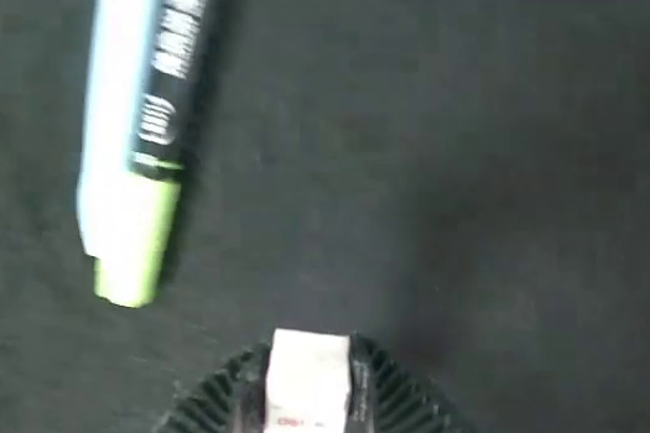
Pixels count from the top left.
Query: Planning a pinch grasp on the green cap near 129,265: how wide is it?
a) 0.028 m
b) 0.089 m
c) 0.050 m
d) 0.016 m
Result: d
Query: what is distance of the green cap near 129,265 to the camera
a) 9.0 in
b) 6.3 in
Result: b
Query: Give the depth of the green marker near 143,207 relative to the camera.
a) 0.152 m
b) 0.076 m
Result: a
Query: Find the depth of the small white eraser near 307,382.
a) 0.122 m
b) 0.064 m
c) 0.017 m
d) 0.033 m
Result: a
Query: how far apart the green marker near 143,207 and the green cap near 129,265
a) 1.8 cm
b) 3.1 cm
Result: a
